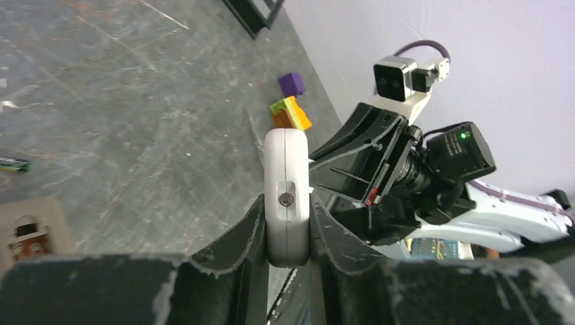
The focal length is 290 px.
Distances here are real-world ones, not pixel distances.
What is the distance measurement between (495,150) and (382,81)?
51.1 cm

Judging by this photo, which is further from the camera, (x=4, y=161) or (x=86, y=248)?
(x=86, y=248)

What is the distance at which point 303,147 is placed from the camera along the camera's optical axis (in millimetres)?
112

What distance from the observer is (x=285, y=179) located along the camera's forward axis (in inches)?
4.27

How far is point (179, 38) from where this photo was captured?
0.386 metres

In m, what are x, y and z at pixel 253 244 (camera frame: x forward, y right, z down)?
(0.085, -0.011, 0.023)

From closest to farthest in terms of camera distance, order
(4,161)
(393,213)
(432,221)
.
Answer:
(4,161), (432,221), (393,213)

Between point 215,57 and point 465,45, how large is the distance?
0.509 m

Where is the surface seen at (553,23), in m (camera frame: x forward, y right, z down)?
(0.533, 0.478, -0.256)

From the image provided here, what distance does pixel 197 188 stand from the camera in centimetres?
34.4

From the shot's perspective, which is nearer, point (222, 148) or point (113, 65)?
point (113, 65)

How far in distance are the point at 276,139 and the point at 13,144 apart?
23.2 centimetres

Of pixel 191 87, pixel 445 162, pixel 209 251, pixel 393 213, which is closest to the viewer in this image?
pixel 209 251

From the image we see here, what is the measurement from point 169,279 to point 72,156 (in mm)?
279

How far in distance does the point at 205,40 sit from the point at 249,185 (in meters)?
0.220

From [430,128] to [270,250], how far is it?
0.721m

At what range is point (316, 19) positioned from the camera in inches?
26.98

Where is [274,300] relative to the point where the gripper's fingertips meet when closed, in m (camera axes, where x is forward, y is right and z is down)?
(-0.098, -0.001, 0.006)

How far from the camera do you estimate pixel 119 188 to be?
27.2 cm

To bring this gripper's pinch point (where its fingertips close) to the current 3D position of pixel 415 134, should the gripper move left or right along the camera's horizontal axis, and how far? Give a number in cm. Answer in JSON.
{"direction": "right", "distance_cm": 12.7}

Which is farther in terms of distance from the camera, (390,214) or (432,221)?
(390,214)

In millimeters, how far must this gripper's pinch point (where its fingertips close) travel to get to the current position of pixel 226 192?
243

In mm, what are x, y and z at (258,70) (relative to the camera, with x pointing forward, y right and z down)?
(514, -60, -163)

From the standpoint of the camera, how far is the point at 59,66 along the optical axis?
0.260 metres

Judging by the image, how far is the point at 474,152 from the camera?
0.311 m

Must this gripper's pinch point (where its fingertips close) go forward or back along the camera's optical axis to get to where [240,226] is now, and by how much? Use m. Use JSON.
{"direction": "back", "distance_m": 0.053}

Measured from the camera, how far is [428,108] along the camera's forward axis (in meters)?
0.686
